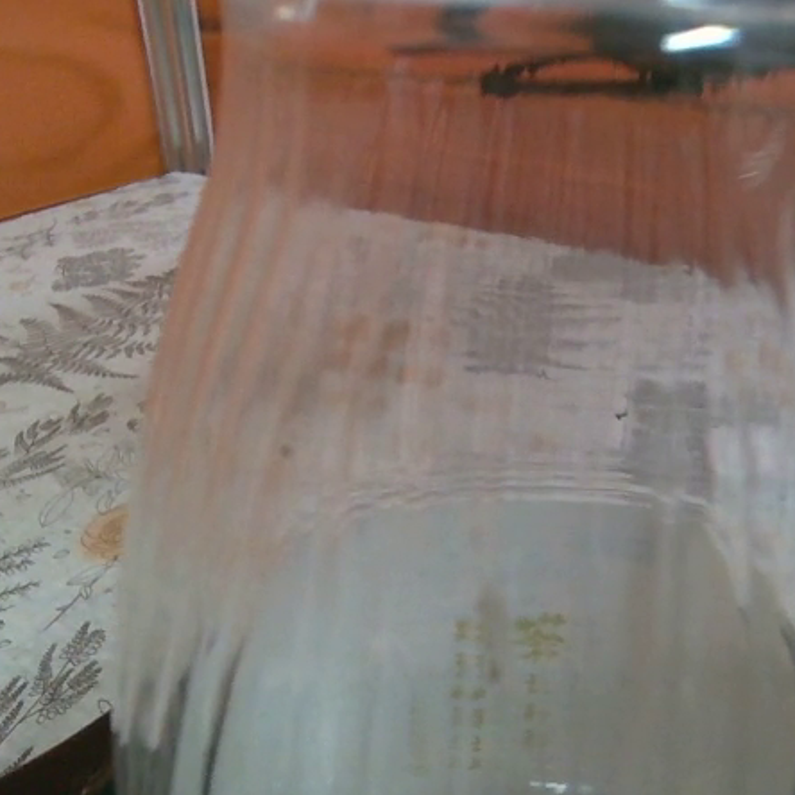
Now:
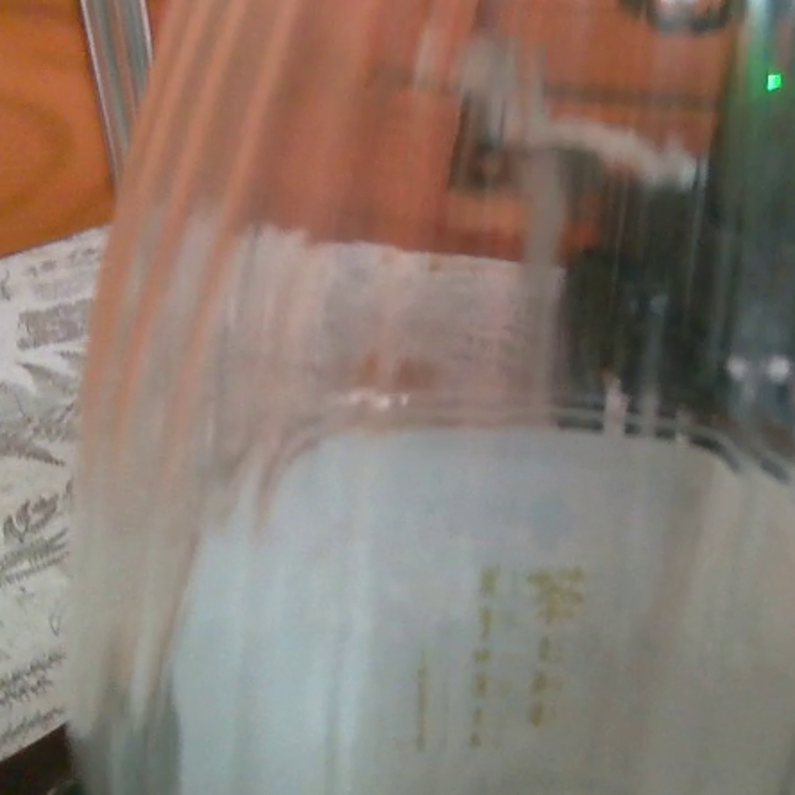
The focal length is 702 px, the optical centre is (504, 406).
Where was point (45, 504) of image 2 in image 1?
[51, 423]
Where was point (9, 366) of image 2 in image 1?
[42, 305]
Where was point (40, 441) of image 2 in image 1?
[56, 371]
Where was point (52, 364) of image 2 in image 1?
[78, 305]
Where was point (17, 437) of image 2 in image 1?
[38, 367]
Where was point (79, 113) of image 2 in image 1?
[128, 73]
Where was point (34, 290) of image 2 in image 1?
[75, 238]
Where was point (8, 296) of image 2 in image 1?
[51, 242]
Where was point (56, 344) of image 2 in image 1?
[84, 288]
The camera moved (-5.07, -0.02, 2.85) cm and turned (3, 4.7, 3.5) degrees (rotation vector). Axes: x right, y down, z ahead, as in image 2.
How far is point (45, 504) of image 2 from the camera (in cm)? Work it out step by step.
Match in image 1: (51, 423)
Lens distortion: small
With the camera's turn undone = (51, 423) rotated by (-3, -4.7, -3.5) degrees = (-34, 493)
Shift in x = -34 - 45 = -79 px
Pixels from centre = -34 - 504 = -538 px
Depth = (focal length × move right - pixels from centre × move ahead) / shift = (702 × (-5.07) - (-538) × 2.85) / (-79) = (-3559.14 - (-1533.3)) / (-79) = -2025.84 / (-79) = 25.6 cm
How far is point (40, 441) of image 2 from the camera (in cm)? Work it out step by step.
Match in image 1: (56, 371)
Lens distortion: small
With the camera's turn undone = (56, 371) rotated by (-3, -4.7, -3.5) degrees = (-30, 438)
Shift in x = -30 - 40 = -70 px
Pixels from centre = -30 - 504 = -534 px
Depth = (focal length × move right - pixels from centre × move ahead) / shift = (702 × (-5.07) - (-534) × 2.85) / (-70) = (-3559.14 - (-1521.9)) / (-70) = -2037.24 / (-70) = 29.1 cm
